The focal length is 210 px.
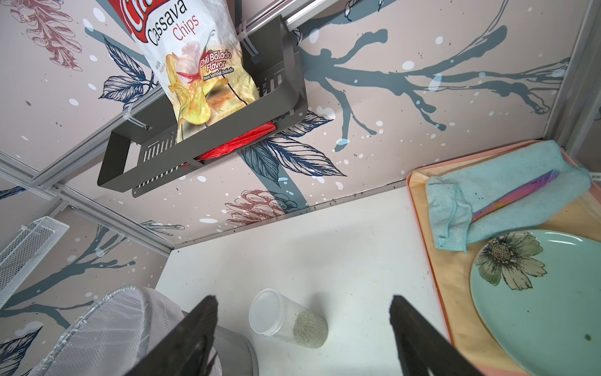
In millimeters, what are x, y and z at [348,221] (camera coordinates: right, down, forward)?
(119, 84, 537)

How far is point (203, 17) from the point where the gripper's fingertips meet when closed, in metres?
0.312

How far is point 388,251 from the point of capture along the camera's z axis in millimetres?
450

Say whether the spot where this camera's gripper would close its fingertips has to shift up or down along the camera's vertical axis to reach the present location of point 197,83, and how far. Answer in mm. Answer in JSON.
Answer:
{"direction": "up", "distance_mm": 182}

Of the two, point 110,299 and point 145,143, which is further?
point 145,143

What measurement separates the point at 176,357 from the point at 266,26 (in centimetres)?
33.8

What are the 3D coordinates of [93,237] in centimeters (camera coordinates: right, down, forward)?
(-67.9, 15.7, 68.6)

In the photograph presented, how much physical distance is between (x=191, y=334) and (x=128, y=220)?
901mm

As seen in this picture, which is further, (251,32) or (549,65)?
(549,65)

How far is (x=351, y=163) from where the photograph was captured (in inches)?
21.21

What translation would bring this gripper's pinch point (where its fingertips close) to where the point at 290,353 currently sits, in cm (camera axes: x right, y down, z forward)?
(-2.4, 26.4, 32.8)

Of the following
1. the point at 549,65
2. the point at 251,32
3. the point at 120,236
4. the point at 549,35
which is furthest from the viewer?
the point at 120,236

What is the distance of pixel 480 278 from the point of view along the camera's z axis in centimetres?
33.7

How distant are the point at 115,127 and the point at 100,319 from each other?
0.330 meters

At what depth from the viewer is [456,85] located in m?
0.390

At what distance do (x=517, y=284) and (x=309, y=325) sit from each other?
0.328 meters

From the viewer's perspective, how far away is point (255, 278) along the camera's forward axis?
57.0cm

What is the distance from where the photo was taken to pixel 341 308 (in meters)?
0.427

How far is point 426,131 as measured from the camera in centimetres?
46.2

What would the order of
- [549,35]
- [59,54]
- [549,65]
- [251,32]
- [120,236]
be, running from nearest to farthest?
1. [251,32]
2. [549,35]
3. [549,65]
4. [59,54]
5. [120,236]

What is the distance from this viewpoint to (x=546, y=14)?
1.015 ft

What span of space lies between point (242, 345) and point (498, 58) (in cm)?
68.5

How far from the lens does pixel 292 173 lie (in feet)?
1.895

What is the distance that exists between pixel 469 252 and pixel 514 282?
64 millimetres

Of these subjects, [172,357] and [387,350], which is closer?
[172,357]

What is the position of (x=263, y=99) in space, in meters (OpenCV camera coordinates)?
(-0.044, -0.093, 0.243)

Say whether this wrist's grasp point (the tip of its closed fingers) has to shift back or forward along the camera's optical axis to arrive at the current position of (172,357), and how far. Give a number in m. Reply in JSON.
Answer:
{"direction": "back", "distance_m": 0.029}
